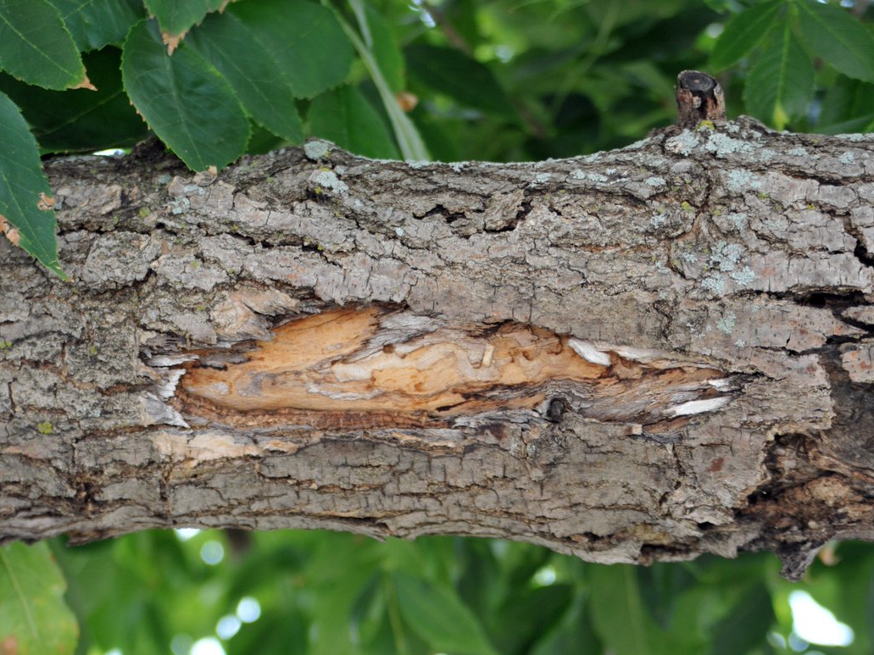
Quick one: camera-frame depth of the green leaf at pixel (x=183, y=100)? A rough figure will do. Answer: 16 inches
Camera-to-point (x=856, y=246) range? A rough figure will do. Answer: 15 inches
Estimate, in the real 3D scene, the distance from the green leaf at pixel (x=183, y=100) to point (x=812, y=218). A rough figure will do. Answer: 8 inches
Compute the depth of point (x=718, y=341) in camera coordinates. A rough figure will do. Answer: 14 inches
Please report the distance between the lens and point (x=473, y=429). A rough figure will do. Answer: 15 inches
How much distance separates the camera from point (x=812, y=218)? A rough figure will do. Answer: 15 inches
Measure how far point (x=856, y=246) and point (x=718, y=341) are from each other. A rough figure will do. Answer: 2 inches
